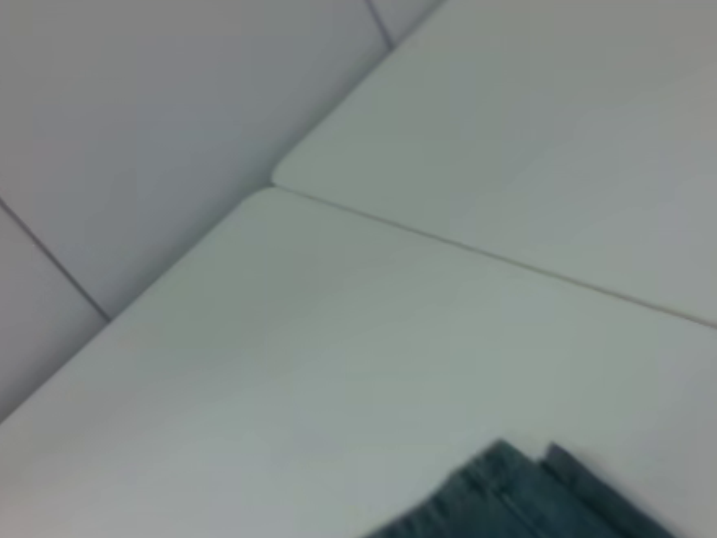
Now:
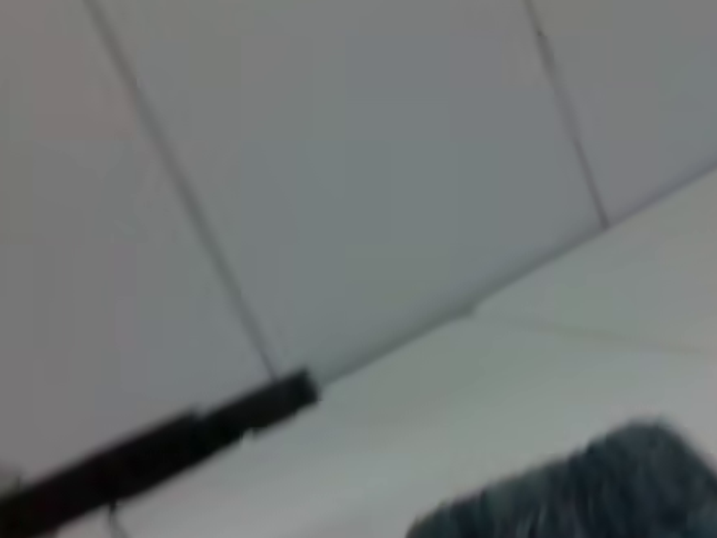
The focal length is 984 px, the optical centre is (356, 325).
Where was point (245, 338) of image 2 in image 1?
[42, 263]
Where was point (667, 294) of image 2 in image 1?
[458, 163]
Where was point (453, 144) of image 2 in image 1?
[216, 1]
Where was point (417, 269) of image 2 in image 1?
[206, 144]
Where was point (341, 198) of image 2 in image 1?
[108, 92]
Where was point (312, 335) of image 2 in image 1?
[112, 240]
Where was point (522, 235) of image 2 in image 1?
[306, 79]
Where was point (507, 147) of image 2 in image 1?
out of view
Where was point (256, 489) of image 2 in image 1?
[97, 440]
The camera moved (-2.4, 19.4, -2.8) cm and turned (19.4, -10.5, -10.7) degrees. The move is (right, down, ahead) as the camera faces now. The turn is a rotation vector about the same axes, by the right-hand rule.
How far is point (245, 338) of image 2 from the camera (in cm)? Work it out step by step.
Same point in image 1: (42, 263)
Lens distortion: small
Corrected for the turn = (42, 263) rotated by (-19.4, 10.5, 10.7) degrees = (212, 557)
Disparity in y = 557 − 338 = 219 px
Pixels from centre = 557 − 325 = 232 px
Depth = (focal length × move down − pixels from centre × move ahead) / disparity = (984 × 19.4 − 232 × (-2.8)) / 219 = (19089.6 − (-649.6)) / 219 = 19739.2 / 219 = 90.1 cm
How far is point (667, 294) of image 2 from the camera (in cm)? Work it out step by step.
Same point in image 1: (458, 163)
Lens distortion: small
Corrected for the turn = (458, 163) rotated by (-19.4, 10.5, 10.7) degrees = (646, 539)
Disparity in y = 539 − 294 = 245 px
Pixels from centre = 539 − 325 = 214 px
Depth = (focal length × move down − pixels from centre × move ahead) / disparity = (984 × 19.4 − 214 × (-2.8)) / 245 = (19089.6 − (-599.2)) / 245 = 19688.8 / 245 = 80.4 cm
